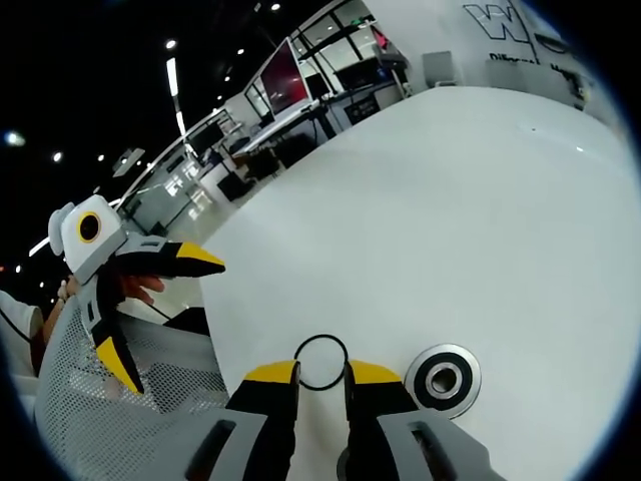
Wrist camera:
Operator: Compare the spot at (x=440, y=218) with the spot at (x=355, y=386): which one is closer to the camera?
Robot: Pretty sure it's the spot at (x=355, y=386).
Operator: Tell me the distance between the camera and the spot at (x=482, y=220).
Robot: Its depth is about 14.6 cm.
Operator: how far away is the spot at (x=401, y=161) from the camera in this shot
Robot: Estimated at 27.2 cm.
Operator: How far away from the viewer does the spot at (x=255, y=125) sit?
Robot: 438.1 cm from the camera.
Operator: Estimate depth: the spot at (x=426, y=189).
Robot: Around 20.6 cm.
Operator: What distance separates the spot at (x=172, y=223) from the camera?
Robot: Roughly 421.0 cm from the viewpoint.
